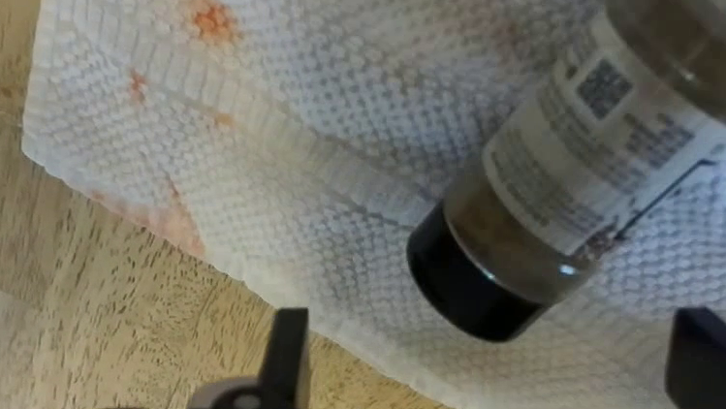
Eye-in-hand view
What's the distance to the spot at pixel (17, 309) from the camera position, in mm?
320 mm
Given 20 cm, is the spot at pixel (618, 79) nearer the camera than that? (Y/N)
Y
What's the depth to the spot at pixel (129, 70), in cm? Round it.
23 cm
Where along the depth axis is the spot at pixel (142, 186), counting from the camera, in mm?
258 mm
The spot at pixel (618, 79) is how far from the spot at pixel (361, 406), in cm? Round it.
19 cm
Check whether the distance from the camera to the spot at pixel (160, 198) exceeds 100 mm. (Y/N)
Y
